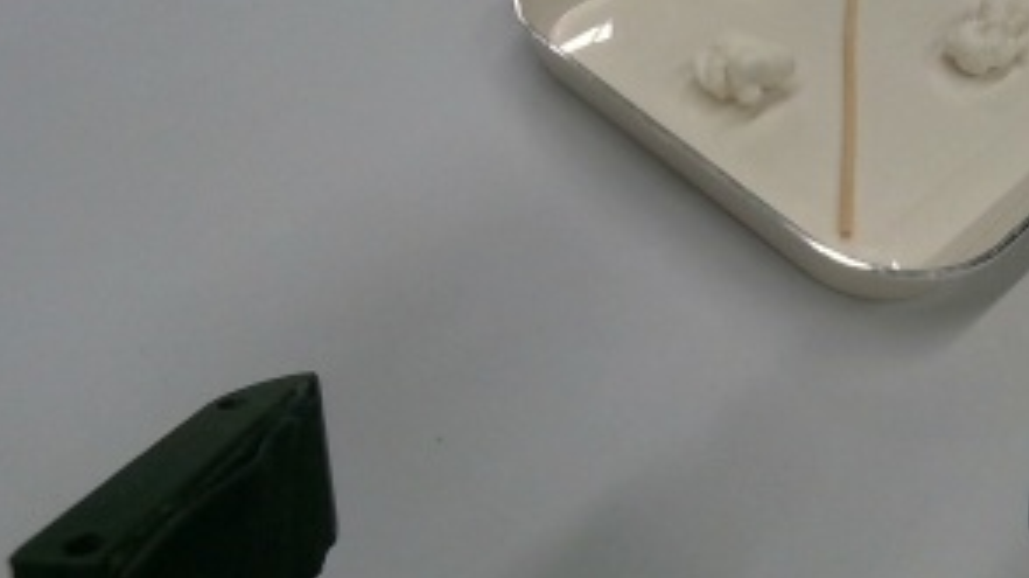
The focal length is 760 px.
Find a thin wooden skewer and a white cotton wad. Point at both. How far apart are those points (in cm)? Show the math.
Thin wooden skewer: at (845, 187), depth: about 19.2 cm
White cotton wad: at (743, 64), depth: about 19.6 cm
Offset across the image: about 4.1 cm
Depth offset = 19.6 - 19.2 = 0.4 cm
Straight-line distance = sqrt(offset across the image^2 + depth offset^2) = sqrt(4.1^2 + 0.4^2) = 4.1 cm
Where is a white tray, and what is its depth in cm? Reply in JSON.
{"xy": [981, 148], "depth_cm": 20.0}
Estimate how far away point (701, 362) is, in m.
0.169
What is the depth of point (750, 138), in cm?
20.2
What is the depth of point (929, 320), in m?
0.174
